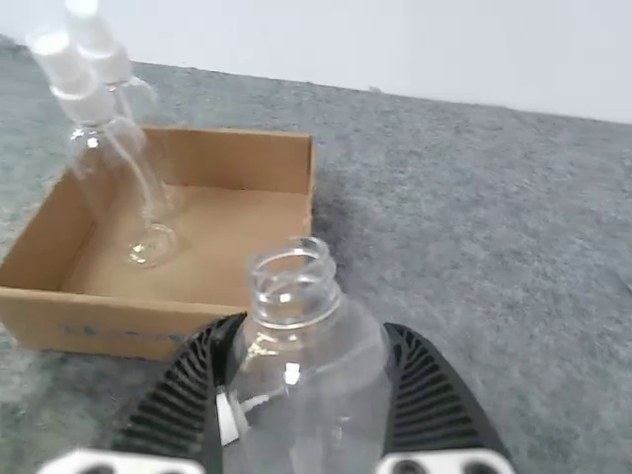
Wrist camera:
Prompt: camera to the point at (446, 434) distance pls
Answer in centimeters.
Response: 8.4 cm.

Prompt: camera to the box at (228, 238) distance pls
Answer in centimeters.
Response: 32.0 cm.

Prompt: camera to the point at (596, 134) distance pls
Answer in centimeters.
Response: 43.8 cm.

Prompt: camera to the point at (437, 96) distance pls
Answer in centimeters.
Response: 47.1 cm.

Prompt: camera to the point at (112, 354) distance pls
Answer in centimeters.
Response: 24.9 cm.

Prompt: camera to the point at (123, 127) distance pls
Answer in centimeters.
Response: 23.8 cm.

